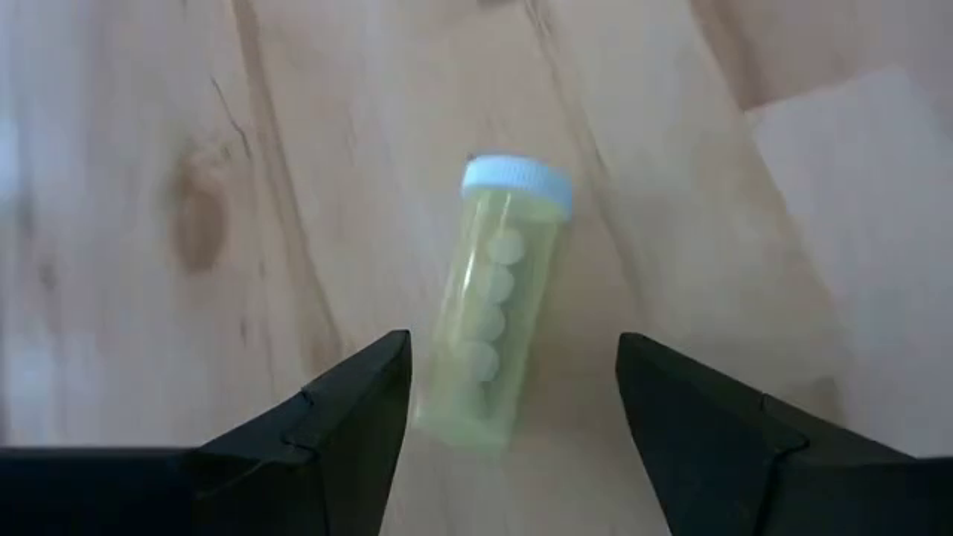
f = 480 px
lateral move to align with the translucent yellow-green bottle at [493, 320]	left: 0.7 centimeters
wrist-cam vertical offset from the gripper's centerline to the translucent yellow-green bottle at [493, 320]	up: 0.1 centimeters
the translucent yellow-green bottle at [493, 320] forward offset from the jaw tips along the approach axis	1.6 centimeters
